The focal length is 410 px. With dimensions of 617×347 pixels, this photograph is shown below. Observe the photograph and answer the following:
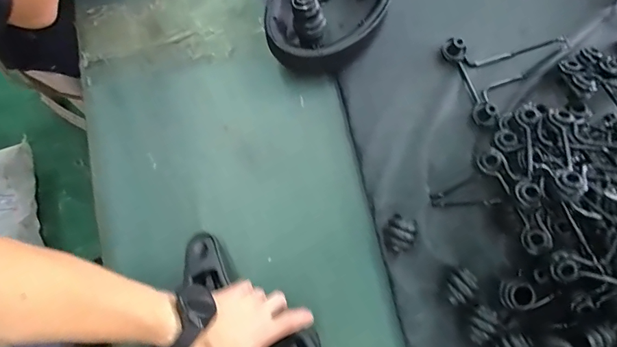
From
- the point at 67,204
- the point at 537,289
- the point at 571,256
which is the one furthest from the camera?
the point at 67,204

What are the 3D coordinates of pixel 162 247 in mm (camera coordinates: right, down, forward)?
(-209, 107, 593)

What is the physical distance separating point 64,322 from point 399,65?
58.5 cm

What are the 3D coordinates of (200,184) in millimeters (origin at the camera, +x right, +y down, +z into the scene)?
(-167, 16, 639)

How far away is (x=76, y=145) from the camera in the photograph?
135.9cm

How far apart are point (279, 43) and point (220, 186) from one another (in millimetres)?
235

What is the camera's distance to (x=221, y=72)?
695mm

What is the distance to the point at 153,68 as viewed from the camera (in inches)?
27.28

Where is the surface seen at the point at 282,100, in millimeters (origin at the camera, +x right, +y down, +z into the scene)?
(-43, -120, 679)

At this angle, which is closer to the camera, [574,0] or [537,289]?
[537,289]

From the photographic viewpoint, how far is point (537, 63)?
68.2 centimetres

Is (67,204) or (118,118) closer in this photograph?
(118,118)

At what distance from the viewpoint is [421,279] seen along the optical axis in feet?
1.981

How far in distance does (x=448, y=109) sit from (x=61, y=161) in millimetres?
1238

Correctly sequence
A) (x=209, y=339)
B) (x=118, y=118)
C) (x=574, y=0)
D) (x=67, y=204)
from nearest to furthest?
(x=209, y=339) < (x=118, y=118) < (x=574, y=0) < (x=67, y=204)

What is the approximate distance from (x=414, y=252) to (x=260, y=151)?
0.924ft

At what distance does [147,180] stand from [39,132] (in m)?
1.041

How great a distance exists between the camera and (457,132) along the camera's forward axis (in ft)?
2.175

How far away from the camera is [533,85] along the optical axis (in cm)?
68.7

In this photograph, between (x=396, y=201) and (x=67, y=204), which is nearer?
(x=396, y=201)

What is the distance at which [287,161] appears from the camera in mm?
647

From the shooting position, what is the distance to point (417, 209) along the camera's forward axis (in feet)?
2.077

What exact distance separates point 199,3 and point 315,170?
0.368 metres
